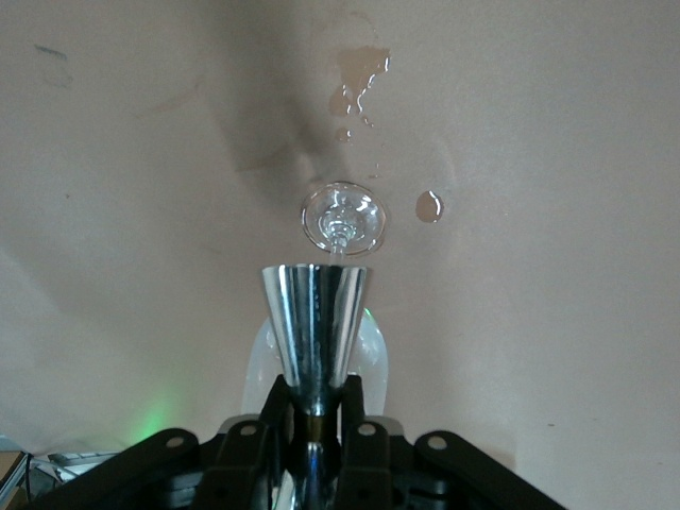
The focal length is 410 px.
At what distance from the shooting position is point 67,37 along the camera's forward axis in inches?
10.42

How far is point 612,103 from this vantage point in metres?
0.26

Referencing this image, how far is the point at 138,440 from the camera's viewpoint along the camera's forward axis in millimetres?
648

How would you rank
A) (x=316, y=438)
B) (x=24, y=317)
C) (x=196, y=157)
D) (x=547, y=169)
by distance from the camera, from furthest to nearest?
(x=24, y=317)
(x=196, y=157)
(x=547, y=169)
(x=316, y=438)

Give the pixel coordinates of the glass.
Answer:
(342, 220)

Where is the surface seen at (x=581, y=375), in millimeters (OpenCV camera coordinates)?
(255, 124, 437)

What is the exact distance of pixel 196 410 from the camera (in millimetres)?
568

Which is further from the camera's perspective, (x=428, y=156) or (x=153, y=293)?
(x=153, y=293)

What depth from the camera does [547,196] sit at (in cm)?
30.5

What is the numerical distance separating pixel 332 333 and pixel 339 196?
0.672 feet

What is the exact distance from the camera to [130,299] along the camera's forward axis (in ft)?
1.40

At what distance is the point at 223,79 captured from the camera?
0.896 feet

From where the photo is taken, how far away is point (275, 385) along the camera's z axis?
152 millimetres

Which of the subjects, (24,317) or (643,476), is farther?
(643,476)

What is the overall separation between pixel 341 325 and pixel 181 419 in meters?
0.56

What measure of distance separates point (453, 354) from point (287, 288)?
0.35 m

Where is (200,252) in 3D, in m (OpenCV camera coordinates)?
(-0.131, -0.007, 0.376)

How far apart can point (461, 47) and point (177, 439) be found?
0.826 ft
